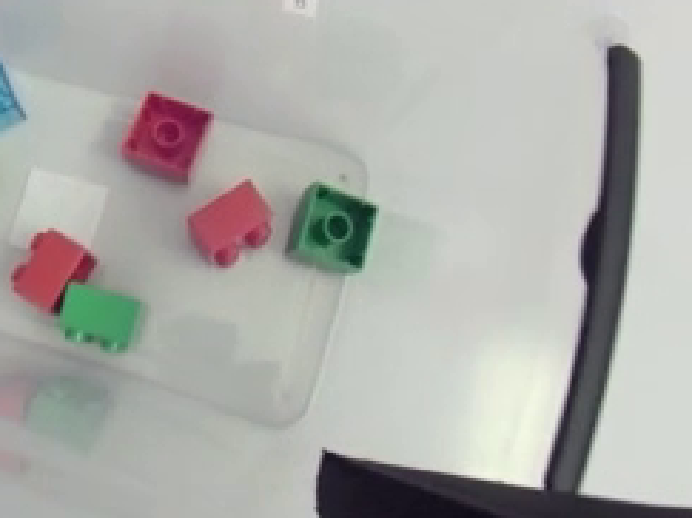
(1) Quick sanity check: pixel (x=365, y=246) more than 40 centimeters out from the camera?
Solution: No
(2) Distance, pixel (x=337, y=126) to pixel (x=29, y=52)? Use a full sentence.
Solution: Measured point to point, pixel (x=337, y=126) and pixel (x=29, y=52) are 14.8 centimeters apart.
(3) Report the depth value at pixel (x=337, y=311). Tell me briefly.
Solution: The picture puts pixel (x=337, y=311) at a depth of 30.6 centimeters.
(4) Could you estimate how far pixel (x=29, y=52) is from the camera? Tell me briefly.
Solution: The depth of pixel (x=29, y=52) is 26.8 centimeters.
